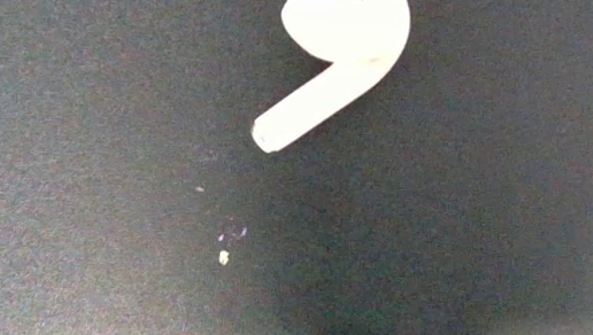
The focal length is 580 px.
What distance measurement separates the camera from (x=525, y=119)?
0.093 m

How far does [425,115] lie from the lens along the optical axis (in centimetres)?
9.4

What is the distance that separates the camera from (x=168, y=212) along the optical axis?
10.1 cm

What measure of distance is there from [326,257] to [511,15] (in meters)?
0.050

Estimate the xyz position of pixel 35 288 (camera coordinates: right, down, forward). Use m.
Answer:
(-0.045, 0.021, 0.106)

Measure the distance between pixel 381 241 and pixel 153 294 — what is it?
0.041 meters

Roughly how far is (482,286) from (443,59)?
4.0cm

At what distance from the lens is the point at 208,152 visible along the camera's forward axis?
0.098m

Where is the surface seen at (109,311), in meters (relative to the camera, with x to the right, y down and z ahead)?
(-0.032, 0.025, 0.106)

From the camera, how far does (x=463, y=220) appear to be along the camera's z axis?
0.097 m

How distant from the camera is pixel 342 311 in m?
0.103

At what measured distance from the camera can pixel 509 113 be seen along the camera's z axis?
0.304ft

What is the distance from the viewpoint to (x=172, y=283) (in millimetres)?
104

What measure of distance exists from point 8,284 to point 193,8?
0.058m

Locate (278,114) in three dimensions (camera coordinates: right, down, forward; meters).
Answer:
(-0.003, -0.008, 0.092)

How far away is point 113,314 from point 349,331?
4.2cm

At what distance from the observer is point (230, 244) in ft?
0.332
